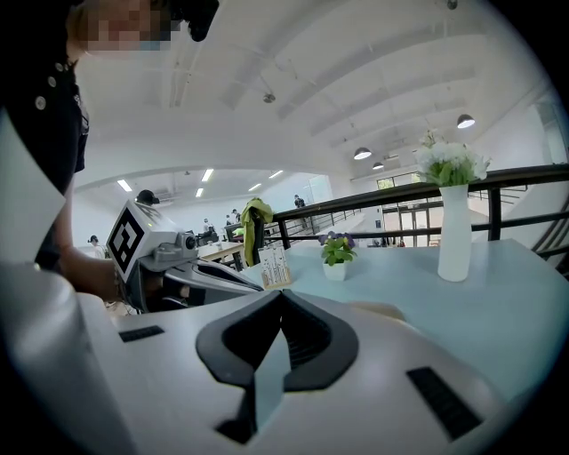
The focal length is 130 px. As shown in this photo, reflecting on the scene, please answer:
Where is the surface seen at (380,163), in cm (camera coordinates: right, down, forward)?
(400.9, -253.6, 454.7)

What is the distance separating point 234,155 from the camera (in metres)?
2.607

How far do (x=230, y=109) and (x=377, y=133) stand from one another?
4440mm

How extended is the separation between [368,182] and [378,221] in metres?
1.847

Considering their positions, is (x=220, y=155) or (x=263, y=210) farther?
(x=220, y=155)

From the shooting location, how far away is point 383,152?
4175 millimetres

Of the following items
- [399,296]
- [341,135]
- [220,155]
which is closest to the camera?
[399,296]

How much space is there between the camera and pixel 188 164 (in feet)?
6.745

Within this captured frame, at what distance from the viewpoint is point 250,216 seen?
1.092 m

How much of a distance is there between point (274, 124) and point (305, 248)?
3595 millimetres

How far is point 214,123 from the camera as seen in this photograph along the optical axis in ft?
7.225

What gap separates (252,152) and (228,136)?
0.649 metres

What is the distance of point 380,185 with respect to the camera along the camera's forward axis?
199.85 inches

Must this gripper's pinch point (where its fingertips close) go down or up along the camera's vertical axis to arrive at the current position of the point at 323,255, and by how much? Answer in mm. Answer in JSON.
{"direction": "down", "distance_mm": 43}

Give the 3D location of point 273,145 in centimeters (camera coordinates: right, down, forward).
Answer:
(-27.3, -207.2, 320.8)

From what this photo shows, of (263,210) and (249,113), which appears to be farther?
(249,113)

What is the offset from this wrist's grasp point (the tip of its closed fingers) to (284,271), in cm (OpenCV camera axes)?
(1.1, 11.6, 35.8)

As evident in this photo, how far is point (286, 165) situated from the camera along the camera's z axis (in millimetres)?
3597

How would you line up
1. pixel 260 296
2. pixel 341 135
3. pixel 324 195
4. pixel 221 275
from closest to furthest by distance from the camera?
pixel 260 296, pixel 221 275, pixel 341 135, pixel 324 195

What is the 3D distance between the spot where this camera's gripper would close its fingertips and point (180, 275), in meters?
0.100

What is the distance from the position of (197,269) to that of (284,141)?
3.997 meters

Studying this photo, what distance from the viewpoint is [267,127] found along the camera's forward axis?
296.7 cm

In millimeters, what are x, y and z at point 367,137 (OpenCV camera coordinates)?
(2823, -2940, 3620)

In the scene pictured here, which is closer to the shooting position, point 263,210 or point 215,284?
point 215,284

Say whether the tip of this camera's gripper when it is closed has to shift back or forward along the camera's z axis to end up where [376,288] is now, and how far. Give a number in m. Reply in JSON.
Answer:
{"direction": "forward", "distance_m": 0.193}

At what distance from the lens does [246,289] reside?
0.137 metres

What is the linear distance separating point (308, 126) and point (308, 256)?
4.265 metres
